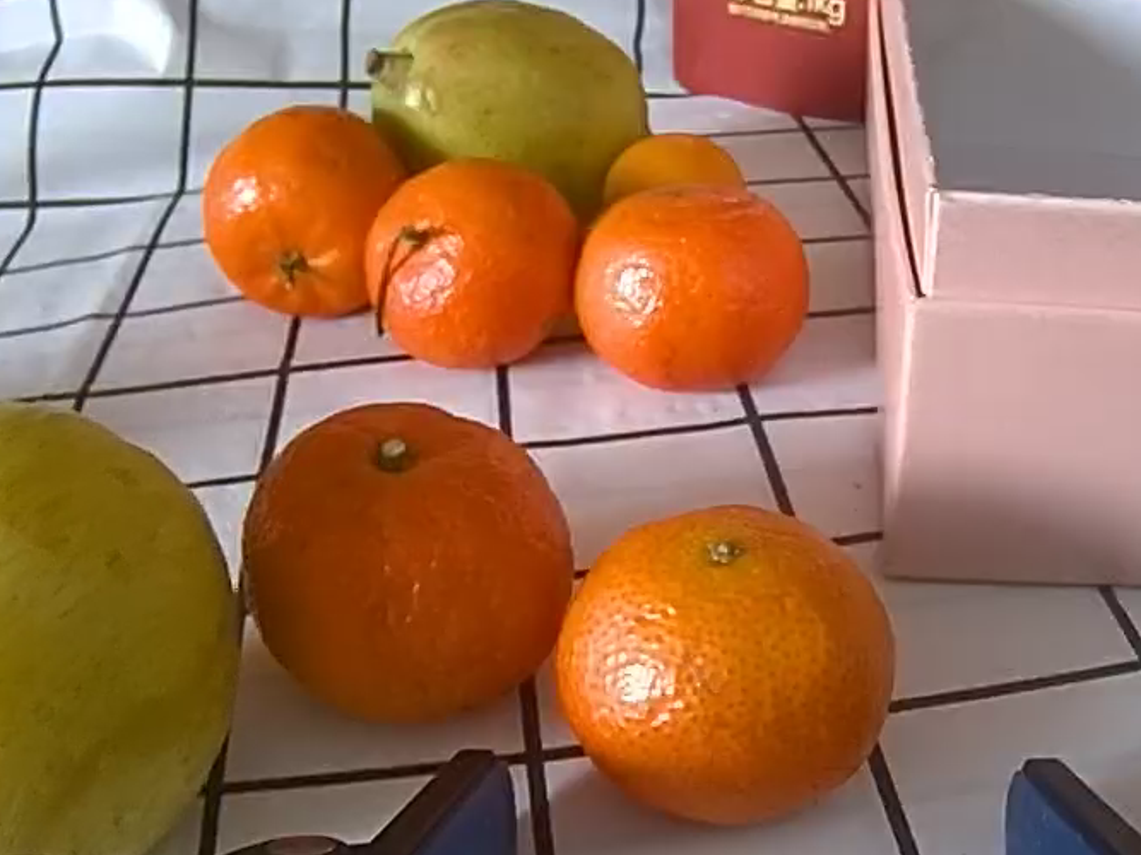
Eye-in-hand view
> If the green fruit at (21,633) were packed so it is in the same image column as the small orange at (724,648), would that mean pushing it right?
yes
> Poking the green fruit at (21,633) so it drifts away from the mandarin at (409,563): right or left side, as the camera sees it?
right
> If an outpainting tool extended the scene outward past the mandarin at (409,563), away from the small orange at (724,648), which border would grow, right or left?
left
